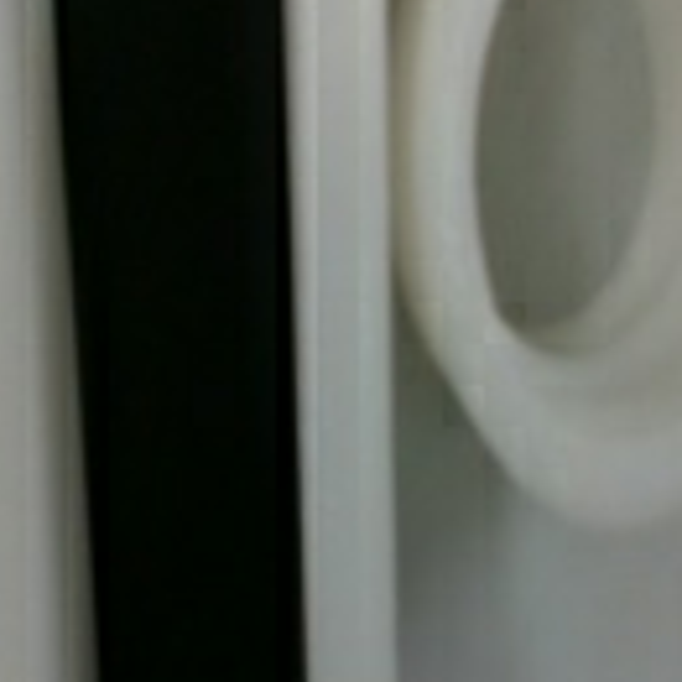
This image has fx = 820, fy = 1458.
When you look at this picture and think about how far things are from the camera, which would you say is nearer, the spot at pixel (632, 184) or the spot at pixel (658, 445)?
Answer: The spot at pixel (658, 445).
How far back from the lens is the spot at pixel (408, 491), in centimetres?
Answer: About 9.1 centimeters.
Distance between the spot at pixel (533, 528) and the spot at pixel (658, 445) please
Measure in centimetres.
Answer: About 2.7 centimeters.
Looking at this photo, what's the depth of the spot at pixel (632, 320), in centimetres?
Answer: About 8.2 centimeters.
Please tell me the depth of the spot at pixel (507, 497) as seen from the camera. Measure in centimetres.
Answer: About 9.2 centimeters.
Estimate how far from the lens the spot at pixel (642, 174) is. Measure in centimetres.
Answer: About 8.8 centimeters.
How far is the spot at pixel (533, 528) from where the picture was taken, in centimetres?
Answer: About 9.3 centimeters.
